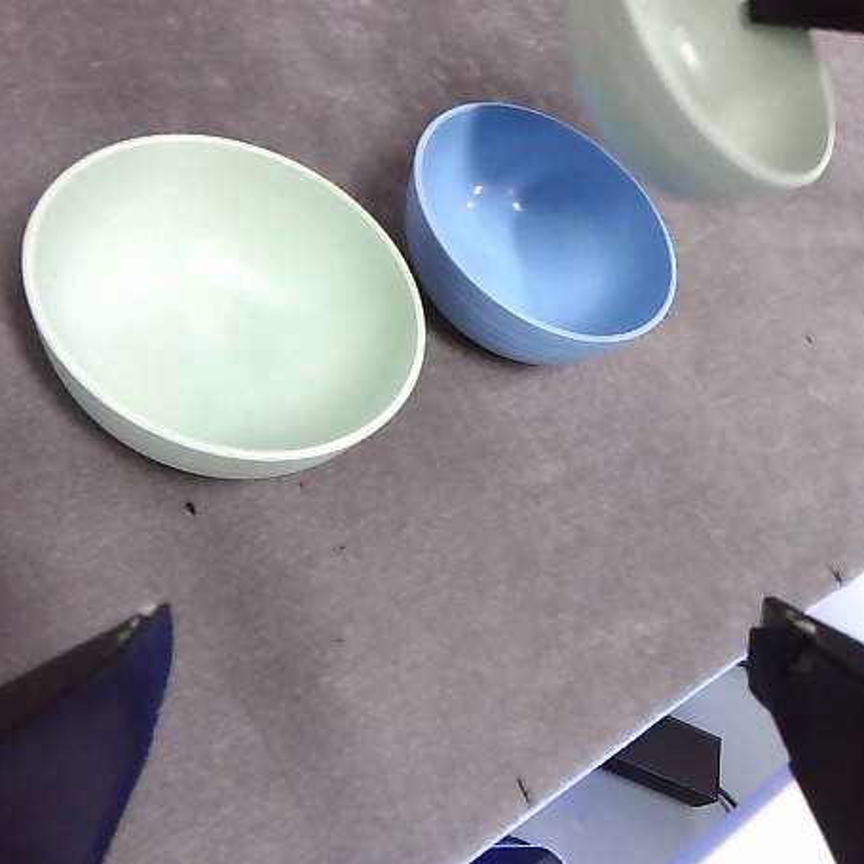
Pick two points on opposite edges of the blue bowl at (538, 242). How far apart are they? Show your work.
True span ≈ 13.2 cm
Opposite edges: (425, 133), (631, 338)
Span in pixels = √((631 − 425)² + (338 − 133)²) = 291 px
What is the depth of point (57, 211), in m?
0.291
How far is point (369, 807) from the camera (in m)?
0.294
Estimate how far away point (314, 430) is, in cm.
32.4
